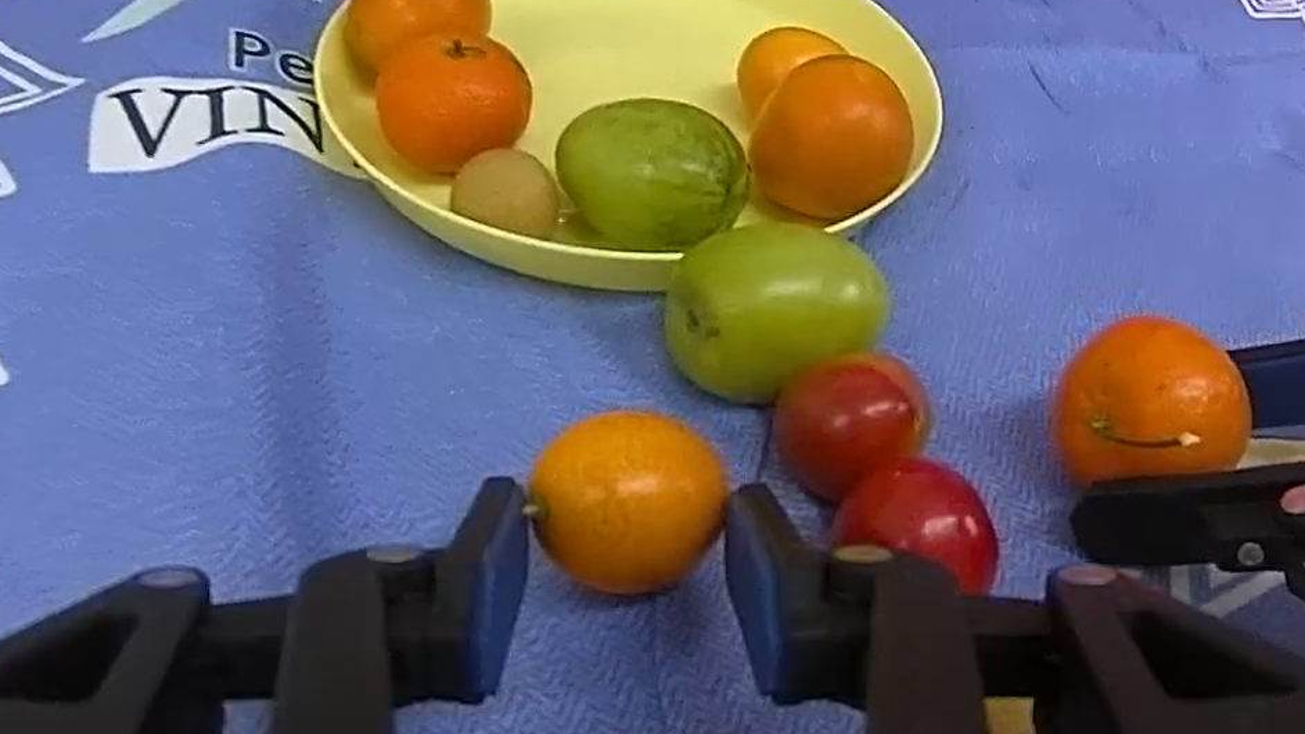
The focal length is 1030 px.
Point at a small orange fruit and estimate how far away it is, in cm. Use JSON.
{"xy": [629, 500], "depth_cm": 15.0}
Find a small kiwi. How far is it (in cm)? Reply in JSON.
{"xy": [504, 190], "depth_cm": 23.9}
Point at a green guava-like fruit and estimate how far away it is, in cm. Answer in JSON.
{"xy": [651, 173], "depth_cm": 23.4}
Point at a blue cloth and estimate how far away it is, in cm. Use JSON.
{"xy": [60, 449], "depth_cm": 18.1}
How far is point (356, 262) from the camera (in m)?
0.235
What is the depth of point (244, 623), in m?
0.092
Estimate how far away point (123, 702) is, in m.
0.068
